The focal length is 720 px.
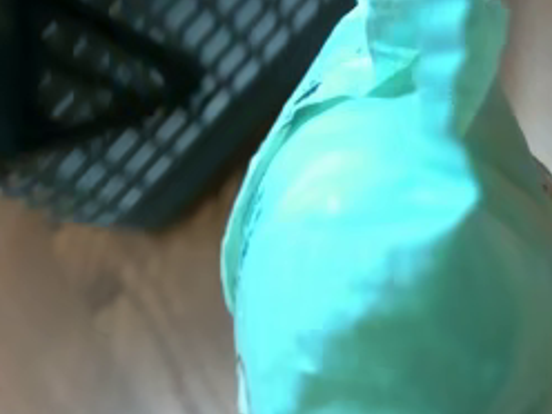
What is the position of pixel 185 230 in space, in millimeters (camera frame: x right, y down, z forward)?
(-75, 21, 648)

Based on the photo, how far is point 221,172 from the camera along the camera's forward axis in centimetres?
65.5

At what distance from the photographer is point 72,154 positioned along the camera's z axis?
1.898ft

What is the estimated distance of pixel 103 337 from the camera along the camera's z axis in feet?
2.138

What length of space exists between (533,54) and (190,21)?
0.256m

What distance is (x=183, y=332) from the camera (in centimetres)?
59.9

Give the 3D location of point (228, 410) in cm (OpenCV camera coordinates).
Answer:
(-3.4, 15.1, 54.2)

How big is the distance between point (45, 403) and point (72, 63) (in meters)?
0.419

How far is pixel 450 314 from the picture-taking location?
5.6 cm

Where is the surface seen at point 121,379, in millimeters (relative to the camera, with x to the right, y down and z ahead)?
(-125, 143, 617)

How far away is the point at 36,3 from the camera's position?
273mm

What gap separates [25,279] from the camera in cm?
74.7

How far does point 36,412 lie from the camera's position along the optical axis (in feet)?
2.158

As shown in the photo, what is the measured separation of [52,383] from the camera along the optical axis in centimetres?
66.2
